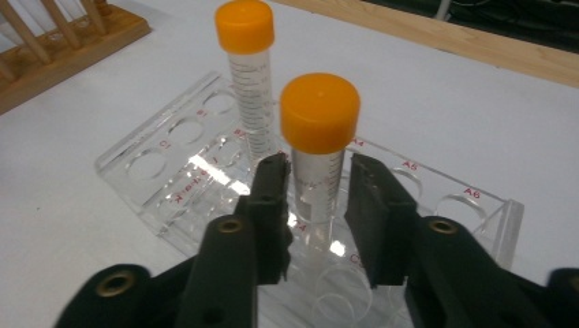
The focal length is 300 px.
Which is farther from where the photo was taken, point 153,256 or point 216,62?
point 216,62

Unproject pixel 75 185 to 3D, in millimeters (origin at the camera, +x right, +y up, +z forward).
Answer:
(-151, -15, 208)

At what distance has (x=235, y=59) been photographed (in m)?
0.109

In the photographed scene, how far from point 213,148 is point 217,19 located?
0.055 meters

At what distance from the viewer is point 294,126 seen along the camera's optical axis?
2.86 inches

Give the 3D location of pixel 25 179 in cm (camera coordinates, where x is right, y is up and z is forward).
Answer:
(-19.1, -1.2, 21.3)

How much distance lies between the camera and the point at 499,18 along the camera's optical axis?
149.7cm

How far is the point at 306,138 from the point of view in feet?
0.237

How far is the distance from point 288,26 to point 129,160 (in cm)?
25.9

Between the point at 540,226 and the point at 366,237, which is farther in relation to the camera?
the point at 540,226

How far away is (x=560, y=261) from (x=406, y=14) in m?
0.321

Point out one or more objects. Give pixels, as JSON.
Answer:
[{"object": "clear rack", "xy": [164, 179]}]

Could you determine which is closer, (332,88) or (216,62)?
(332,88)

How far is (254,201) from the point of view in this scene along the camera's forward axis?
0.244ft

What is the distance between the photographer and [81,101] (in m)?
0.263

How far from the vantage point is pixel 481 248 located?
62 millimetres

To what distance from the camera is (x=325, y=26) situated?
1.068ft

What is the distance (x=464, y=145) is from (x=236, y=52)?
0.614 feet
